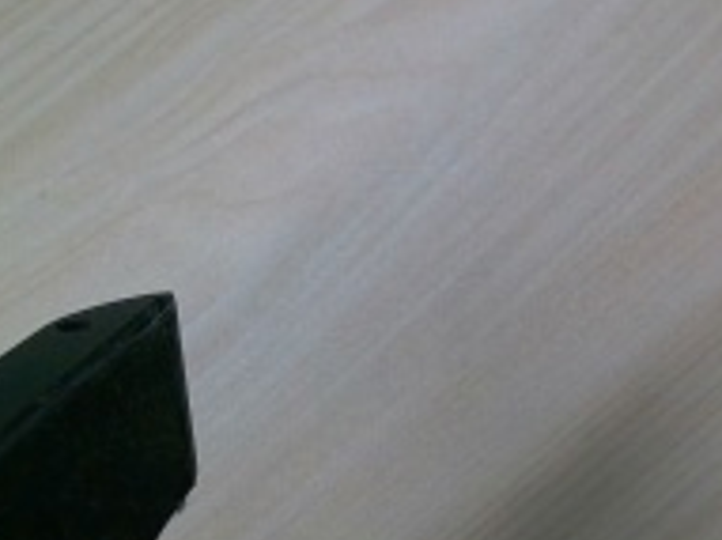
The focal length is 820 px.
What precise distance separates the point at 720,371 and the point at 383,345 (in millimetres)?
69

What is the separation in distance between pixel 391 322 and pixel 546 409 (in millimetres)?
37

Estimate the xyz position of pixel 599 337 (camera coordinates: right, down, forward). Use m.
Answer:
(0.048, 0.014, 0.161)

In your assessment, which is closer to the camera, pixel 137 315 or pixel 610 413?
pixel 137 315

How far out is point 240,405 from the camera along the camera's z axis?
0.179 m

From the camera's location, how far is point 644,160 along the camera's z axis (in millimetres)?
166

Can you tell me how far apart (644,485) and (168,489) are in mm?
97

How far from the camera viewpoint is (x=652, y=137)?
166mm

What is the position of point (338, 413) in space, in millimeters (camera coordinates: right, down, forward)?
(-4, 30, 172)

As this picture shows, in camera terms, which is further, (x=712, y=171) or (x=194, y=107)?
(x=194, y=107)

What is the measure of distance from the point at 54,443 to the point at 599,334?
0.369 feet

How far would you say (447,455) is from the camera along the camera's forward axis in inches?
6.48

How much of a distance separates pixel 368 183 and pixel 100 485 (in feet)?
0.360

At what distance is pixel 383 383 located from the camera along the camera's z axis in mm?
171

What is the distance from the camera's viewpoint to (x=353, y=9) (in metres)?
0.191

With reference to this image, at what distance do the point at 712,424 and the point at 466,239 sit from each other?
6.3 centimetres

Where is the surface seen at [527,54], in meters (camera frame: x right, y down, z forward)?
(0.036, -0.047, 0.177)

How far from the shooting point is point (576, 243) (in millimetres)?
166

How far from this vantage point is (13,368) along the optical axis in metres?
0.083

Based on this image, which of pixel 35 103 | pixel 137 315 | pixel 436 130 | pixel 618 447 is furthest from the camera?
pixel 35 103

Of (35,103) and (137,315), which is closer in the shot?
(137,315)

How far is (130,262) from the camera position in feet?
0.630

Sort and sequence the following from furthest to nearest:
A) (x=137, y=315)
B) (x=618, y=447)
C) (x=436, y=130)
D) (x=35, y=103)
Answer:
(x=35, y=103) > (x=436, y=130) > (x=618, y=447) > (x=137, y=315)
